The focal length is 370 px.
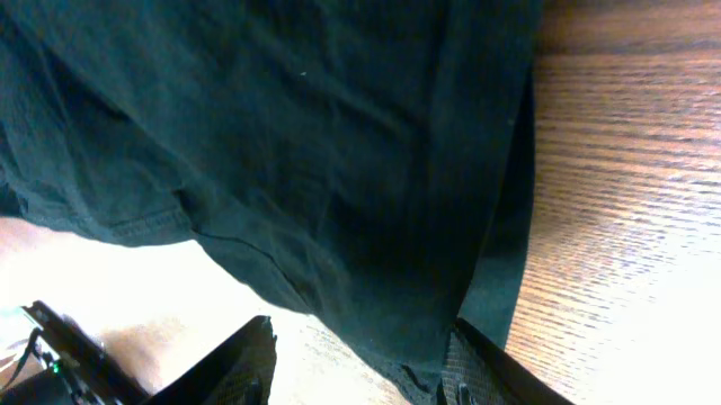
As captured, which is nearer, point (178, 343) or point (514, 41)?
point (514, 41)

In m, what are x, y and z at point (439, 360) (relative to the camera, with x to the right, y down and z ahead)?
(0.028, 0.053, 0.122)

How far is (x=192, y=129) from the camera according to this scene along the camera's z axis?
0.503ft

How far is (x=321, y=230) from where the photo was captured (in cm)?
13.6

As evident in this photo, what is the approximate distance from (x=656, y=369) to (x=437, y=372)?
0.063 metres

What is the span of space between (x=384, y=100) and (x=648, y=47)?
65mm

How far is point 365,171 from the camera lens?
0.401ft

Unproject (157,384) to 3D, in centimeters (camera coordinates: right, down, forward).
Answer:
(-19.4, 17.8, 35.1)

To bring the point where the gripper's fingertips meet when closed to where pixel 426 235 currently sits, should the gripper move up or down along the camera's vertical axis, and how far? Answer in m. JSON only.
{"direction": "up", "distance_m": 0.024}

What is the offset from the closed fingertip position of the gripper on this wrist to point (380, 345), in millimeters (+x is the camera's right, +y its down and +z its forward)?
(8, 17, 36)

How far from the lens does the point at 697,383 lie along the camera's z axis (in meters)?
0.097

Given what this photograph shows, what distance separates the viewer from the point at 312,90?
123 millimetres

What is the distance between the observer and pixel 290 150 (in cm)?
13.6

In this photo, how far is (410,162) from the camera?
4.49 inches

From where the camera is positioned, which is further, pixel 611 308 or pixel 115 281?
pixel 115 281

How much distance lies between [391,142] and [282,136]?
44 mm

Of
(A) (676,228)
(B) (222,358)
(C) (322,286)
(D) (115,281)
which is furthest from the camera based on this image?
(D) (115,281)

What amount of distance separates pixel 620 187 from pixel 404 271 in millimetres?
66

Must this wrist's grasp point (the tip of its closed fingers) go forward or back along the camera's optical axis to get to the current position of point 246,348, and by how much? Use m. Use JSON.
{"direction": "back", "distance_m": 0.023}

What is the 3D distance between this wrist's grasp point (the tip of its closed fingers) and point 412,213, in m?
0.043

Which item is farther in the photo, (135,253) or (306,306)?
(135,253)

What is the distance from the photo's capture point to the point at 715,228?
0.282 feet

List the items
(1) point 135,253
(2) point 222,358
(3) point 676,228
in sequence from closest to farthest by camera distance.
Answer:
1. (2) point 222,358
2. (3) point 676,228
3. (1) point 135,253

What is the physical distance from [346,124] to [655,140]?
8.3cm

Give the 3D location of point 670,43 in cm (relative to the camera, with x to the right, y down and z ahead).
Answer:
(7.0, -3.5, 8.1)

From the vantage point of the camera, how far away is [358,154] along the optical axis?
0.122 metres

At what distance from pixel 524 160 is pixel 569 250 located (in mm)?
30
